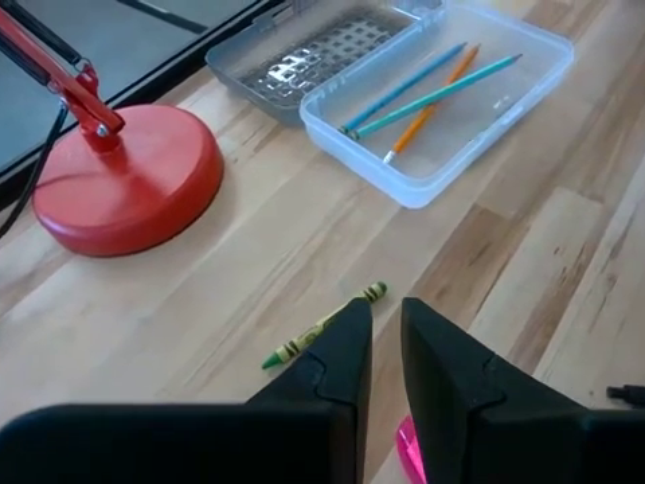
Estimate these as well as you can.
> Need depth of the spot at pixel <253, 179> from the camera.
0.364m
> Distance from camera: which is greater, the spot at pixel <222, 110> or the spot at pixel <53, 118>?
The spot at pixel <53, 118>
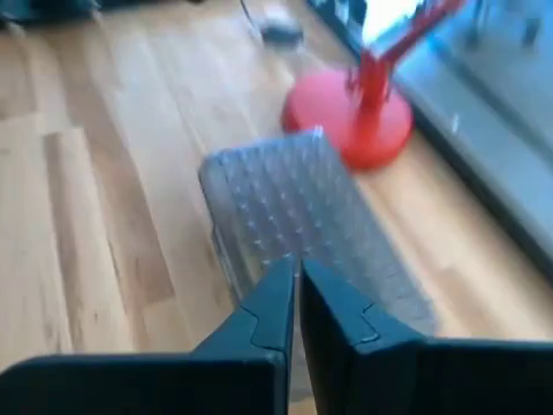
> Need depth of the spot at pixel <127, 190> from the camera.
0.359m
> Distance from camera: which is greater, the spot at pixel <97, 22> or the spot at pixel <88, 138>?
The spot at pixel <97, 22>
